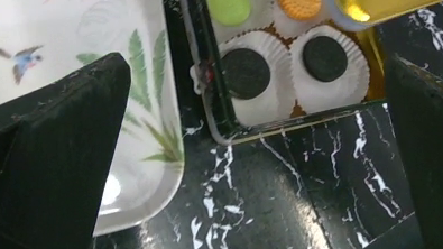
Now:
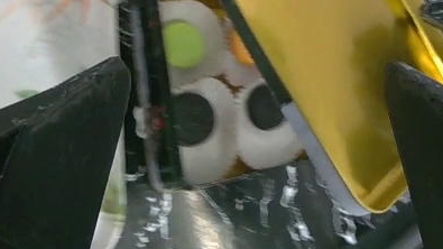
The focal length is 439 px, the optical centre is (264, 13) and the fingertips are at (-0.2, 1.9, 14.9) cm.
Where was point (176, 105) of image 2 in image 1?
[225, 62]
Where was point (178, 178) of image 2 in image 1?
[235, 125]
